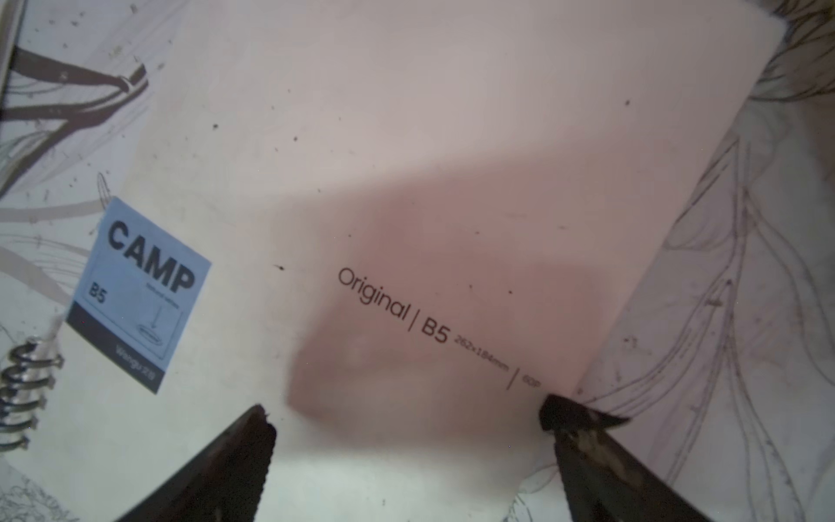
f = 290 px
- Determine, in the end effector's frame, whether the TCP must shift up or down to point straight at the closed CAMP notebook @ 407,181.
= up
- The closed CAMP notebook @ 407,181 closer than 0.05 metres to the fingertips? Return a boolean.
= false
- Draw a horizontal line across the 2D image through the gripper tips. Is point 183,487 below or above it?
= below
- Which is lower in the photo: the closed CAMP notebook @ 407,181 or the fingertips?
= the fingertips
